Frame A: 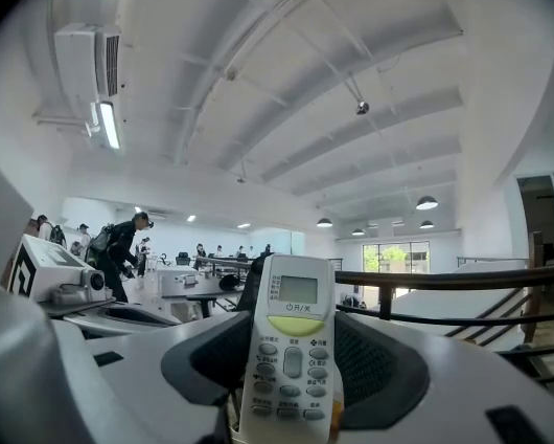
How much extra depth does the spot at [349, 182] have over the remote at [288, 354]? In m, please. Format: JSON {"result_m": 4.61}
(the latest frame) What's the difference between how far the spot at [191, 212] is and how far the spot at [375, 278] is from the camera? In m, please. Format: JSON {"result_m": 3.36}
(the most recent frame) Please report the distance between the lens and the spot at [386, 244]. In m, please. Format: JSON {"result_m": 5.58}
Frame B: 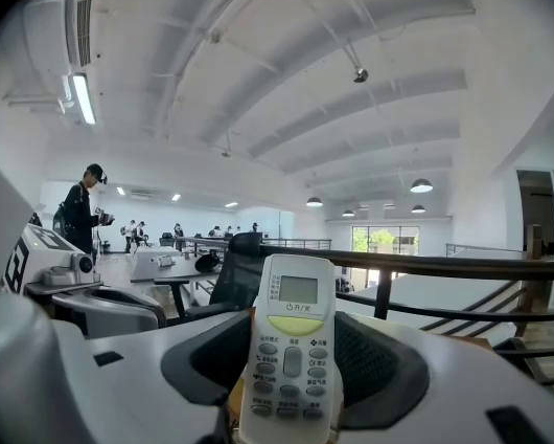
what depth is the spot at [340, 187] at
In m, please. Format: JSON {"result_m": 5.76}
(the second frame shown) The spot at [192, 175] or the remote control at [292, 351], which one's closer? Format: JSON {"result": "remote control at [292, 351]"}
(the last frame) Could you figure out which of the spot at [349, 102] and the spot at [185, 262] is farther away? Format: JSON {"result": "spot at [349, 102]"}
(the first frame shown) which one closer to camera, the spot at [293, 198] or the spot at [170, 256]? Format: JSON {"result": "spot at [170, 256]"}
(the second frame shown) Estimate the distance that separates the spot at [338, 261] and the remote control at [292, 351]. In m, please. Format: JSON {"result_m": 0.74}
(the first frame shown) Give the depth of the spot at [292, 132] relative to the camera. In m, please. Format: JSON {"result_m": 3.25}
